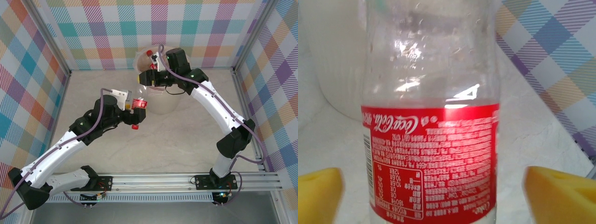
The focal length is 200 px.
In this image, is the red label at 430,148 less than 1 centimeter from the tips of the fingers? No
